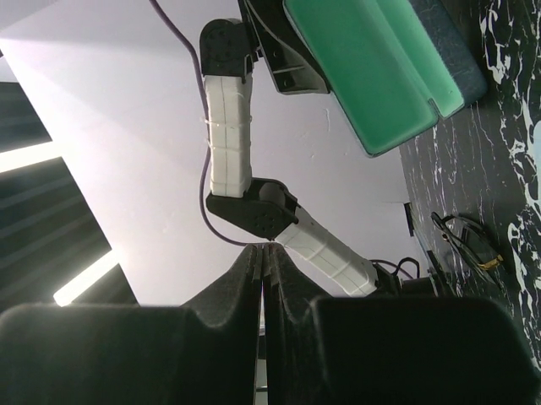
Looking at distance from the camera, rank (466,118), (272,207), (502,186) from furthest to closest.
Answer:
(272,207), (466,118), (502,186)

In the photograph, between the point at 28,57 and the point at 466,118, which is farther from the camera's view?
the point at 28,57

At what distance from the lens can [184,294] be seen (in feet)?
3.57

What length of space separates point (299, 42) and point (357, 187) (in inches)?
23.02

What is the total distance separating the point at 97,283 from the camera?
2.31m

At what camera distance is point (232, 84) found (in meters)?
0.42

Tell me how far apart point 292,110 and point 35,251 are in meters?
2.06

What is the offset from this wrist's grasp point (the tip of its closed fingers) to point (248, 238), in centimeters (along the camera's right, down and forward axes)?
(-5.8, 7.7, 80.4)

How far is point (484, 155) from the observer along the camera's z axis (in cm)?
24.1

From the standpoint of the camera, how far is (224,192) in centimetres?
50.5

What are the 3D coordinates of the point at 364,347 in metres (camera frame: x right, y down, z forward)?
(0.009, 0.013, 0.031)

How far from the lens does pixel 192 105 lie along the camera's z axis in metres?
0.83

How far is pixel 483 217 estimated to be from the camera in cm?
27.8

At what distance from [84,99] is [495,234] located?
950 millimetres

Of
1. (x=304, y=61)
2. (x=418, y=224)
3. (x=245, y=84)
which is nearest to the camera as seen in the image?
(x=304, y=61)

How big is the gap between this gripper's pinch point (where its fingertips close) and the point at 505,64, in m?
0.17

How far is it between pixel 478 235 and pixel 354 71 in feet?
0.58

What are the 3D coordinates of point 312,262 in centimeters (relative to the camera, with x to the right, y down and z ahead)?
(7.0, 9.8, 56.8)

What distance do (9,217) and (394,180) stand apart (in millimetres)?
2213

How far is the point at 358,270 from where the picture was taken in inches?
22.03

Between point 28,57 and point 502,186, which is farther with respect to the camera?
point 28,57

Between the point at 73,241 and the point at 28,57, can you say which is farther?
the point at 73,241

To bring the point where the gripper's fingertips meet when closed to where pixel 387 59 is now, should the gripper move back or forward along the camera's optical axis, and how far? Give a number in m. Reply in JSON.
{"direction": "forward", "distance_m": 0.095}

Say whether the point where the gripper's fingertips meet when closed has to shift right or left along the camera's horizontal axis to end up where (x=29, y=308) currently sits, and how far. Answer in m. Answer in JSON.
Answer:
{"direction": "left", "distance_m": 0.016}

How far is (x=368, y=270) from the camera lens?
57.3 cm

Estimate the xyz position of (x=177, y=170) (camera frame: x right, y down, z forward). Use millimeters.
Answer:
(-254, -95, 908)

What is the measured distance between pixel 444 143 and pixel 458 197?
5.9cm
